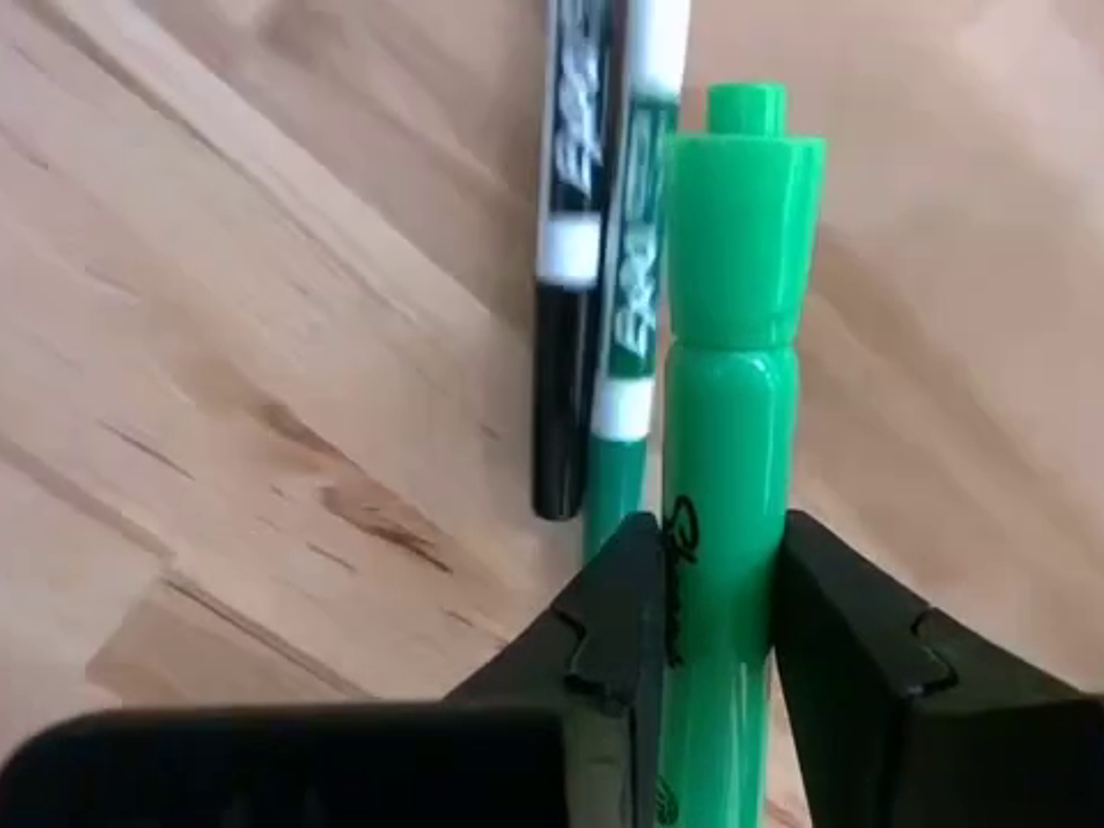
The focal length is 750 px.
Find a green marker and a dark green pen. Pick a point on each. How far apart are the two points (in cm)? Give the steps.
Green marker: at (725, 394), depth ≈ 8.5 cm
Dark green pen: at (633, 274), depth ≈ 12.7 cm
Gap in the image plane ≈ 2.4 cm
Depth gap = 12.7 − 8.5 = 4.2 cm
Straight-line distance = √(gap in the image plane² + depth gap²) = √(2.4² + 4.2²) = 4.8 cm
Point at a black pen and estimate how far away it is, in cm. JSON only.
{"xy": [569, 254], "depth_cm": 12.6}
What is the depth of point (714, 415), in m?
0.09
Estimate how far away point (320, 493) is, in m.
0.15
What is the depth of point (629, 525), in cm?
10.0
